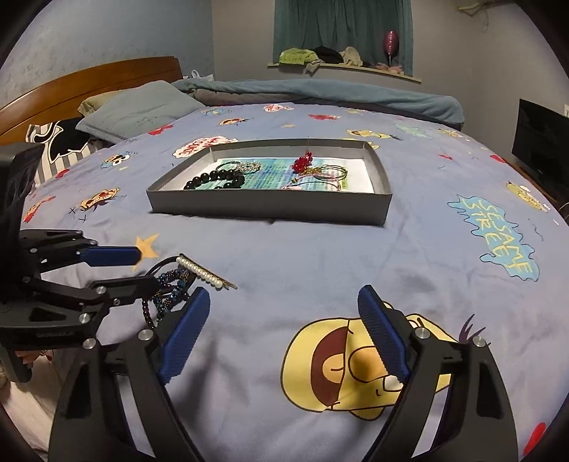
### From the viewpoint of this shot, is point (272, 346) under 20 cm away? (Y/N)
Y.

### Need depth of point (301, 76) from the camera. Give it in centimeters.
About 186.9 cm from the camera.

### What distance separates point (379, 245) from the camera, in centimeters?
Roughly 17.9 cm from the viewpoint.

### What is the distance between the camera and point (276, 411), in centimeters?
Depth: 9.4 cm.

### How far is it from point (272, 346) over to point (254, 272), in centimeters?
Around 6.1 cm, point to point.

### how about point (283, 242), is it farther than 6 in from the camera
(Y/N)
Y.

